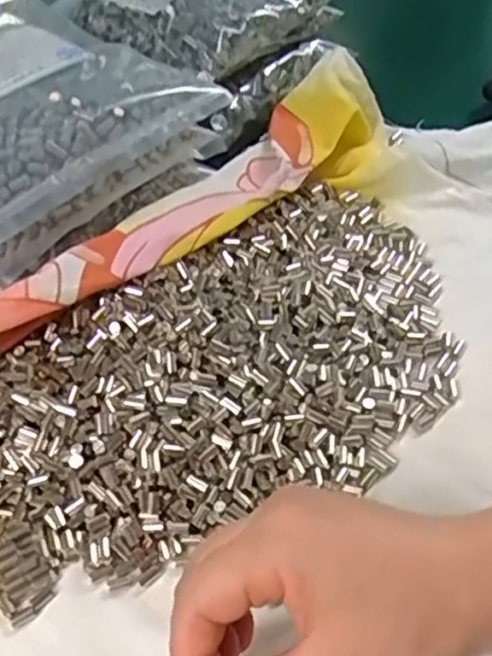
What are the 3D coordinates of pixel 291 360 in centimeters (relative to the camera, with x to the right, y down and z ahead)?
(2.4, 1.7, 35.8)

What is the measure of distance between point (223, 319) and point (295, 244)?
0.09m

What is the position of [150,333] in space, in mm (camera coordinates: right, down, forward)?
(-51, 3, 363)

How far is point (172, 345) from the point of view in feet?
1.17

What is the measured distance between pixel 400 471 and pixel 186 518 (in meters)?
0.11

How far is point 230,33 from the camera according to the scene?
45.4 cm

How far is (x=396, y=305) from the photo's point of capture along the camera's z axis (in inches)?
15.56

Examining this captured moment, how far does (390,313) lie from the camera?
39.1 centimetres

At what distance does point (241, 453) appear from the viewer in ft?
1.08

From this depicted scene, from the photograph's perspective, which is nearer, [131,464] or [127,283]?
[131,464]

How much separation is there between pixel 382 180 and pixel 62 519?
306mm

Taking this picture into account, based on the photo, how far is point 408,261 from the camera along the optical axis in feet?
1.40

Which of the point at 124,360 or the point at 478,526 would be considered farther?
the point at 124,360

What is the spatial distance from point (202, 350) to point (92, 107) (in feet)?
0.50

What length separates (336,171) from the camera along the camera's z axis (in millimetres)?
485

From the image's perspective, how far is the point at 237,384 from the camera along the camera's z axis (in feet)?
1.14

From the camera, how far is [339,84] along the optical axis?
482 mm

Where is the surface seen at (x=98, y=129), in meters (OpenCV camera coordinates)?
(-0.082, -0.109, 0.386)

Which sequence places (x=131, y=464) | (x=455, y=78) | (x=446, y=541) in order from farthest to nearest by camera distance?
(x=455, y=78), (x=131, y=464), (x=446, y=541)

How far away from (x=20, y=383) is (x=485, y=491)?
9.62 inches

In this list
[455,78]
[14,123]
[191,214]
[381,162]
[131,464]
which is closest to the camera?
[131,464]

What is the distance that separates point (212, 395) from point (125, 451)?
51 mm

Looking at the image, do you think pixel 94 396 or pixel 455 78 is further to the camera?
pixel 455 78
